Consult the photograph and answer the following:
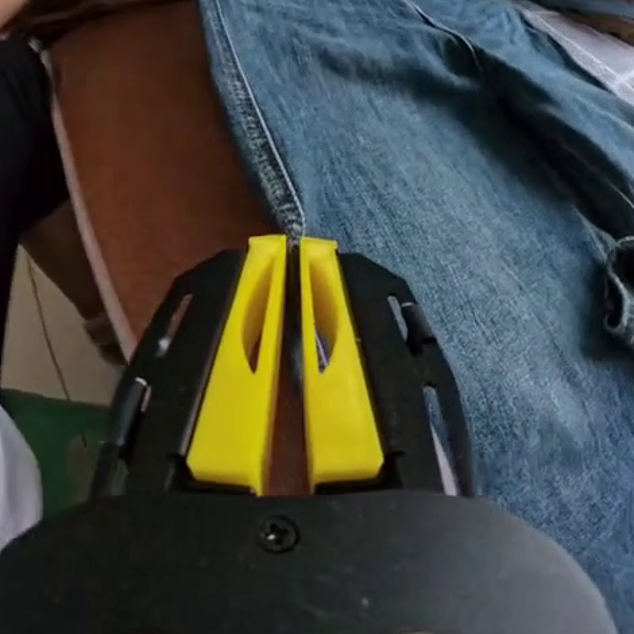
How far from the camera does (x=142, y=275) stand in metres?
0.336

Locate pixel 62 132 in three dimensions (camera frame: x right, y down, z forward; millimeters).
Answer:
(-362, -244, 420)

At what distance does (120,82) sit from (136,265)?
32.3cm

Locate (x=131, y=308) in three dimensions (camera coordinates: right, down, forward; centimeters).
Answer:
(-17.0, -0.4, 32.6)

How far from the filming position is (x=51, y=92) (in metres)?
0.459

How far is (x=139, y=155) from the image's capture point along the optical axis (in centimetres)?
38.6

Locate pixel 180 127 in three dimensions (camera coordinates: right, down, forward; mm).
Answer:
(-167, -223, 401)

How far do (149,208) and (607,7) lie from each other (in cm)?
121.7

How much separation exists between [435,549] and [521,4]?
1.119 metres

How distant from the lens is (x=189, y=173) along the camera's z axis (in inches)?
14.81

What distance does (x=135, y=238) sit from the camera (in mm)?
350

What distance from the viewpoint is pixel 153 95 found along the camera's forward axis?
16.71 inches

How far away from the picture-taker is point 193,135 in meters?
0.396

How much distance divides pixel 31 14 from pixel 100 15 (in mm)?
165

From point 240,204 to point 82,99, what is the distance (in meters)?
0.350

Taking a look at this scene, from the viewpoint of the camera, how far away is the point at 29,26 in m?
0.499

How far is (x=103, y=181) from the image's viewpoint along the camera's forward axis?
1.240 ft
